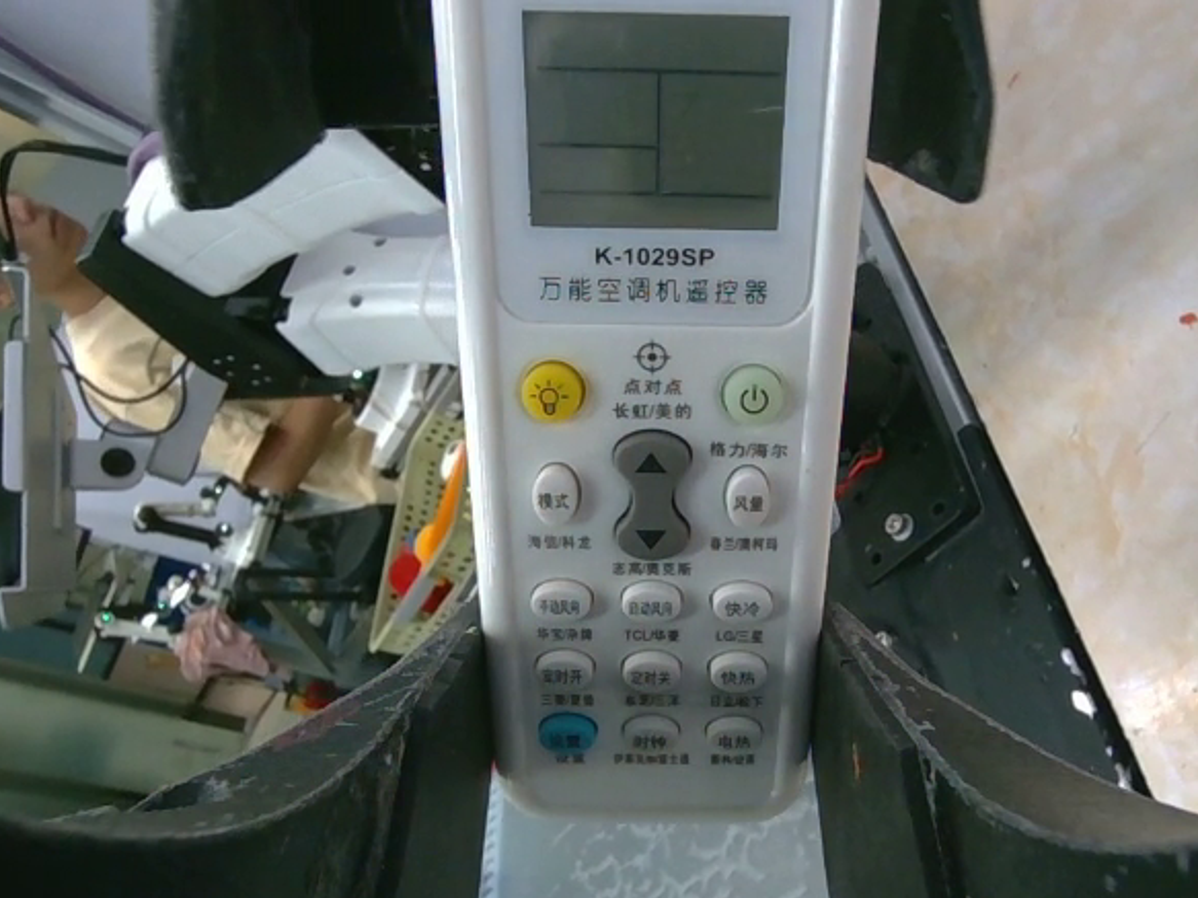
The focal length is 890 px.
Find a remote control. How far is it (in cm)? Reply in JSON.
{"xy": [656, 122], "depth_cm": 9.9}
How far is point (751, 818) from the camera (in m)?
0.139
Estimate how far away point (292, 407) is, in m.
1.465
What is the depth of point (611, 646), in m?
0.125
